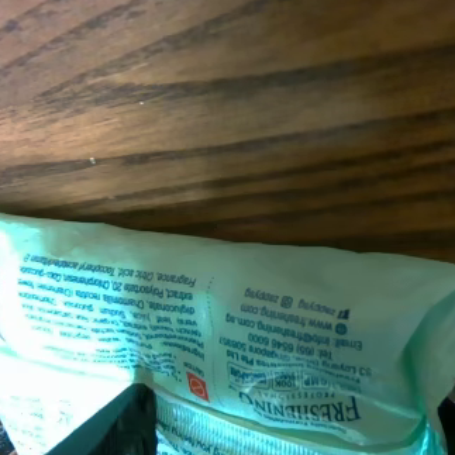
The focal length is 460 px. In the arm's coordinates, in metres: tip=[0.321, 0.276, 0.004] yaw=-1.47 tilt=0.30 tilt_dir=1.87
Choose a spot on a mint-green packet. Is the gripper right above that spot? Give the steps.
Mint-green packet: at (200, 328)
Where the gripper would land: (293, 408)
Error right in the picture ≈ -0.014 m
Error up in the picture ≈ 0.023 m
Picture right, in the arm's axes = (cos(yaw), sin(yaw)) = (cos(-1.47), sin(-1.47)) = (0.101, -0.995)
Picture up, in the arm's axes = (-sin(yaw), cos(yaw)) = (0.995, 0.101)
Move = error right × picture right + error up × picture up = -0.014 × (0.101, -0.995) + 0.023 × (0.995, 0.101) = (0.021, 0.016) m
Goal = tip + move = (0.321, 0.276) + (0.021, 0.016) = (0.342, 0.292) m
Length of the move = √(0.021² + 0.016²) = 0.026 m
Lined up (within 0.02 m)? 0.026 ≥ 0.02, so no
